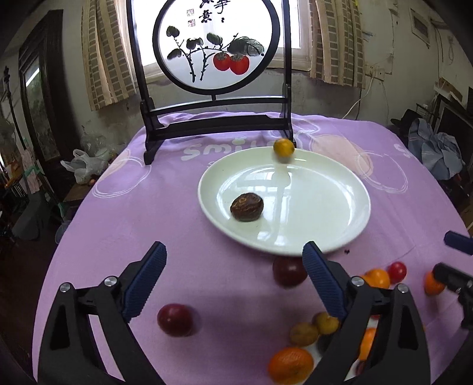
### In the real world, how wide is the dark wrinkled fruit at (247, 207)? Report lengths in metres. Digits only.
0.041

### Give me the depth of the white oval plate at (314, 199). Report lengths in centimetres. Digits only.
27.2

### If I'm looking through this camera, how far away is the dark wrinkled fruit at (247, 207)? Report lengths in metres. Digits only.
0.224

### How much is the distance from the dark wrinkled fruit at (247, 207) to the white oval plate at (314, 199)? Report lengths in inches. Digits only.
4.8

